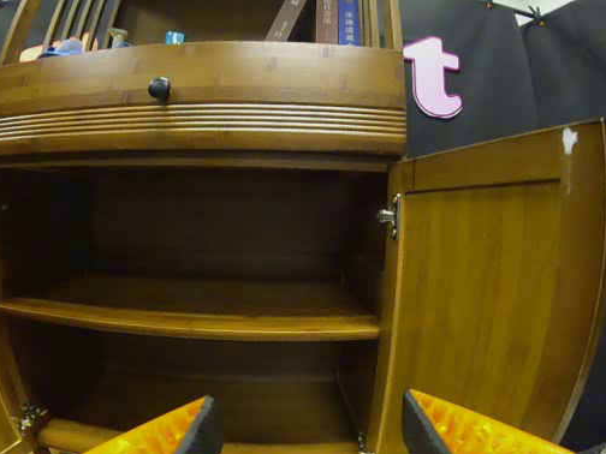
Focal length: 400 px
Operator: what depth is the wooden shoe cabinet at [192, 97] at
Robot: 0.408 m
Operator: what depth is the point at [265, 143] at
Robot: 0.417 m
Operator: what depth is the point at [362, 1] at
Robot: 0.617 m
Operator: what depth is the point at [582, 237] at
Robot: 0.175 m
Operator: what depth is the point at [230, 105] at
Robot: 0.413 m
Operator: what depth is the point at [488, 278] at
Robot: 0.269 m
